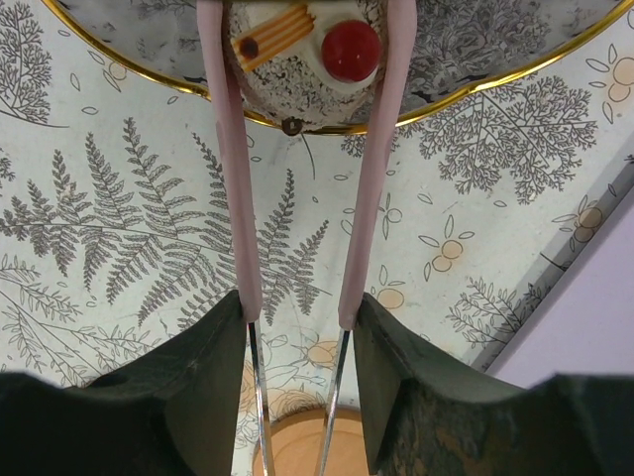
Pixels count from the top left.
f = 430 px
the cupcake located at (304, 45) depth	9.8cm.
the spot at pixel (150, 193) z distance from camera	19.0cm.
the spot at pixel (224, 149) camera distance	11.1cm.
line length the spot at pixel (82, 138) to the cupcake located at (304, 45)	13.0cm.
Euclidean the spot at pixel (9, 186)–the spot at pixel (150, 193)	6.6cm.
estimated depth of the spot at pixel (394, 302)	20.8cm.
farther of the spot at pixel (82, 138) and the spot at pixel (319, 360)	The spot at pixel (319, 360).
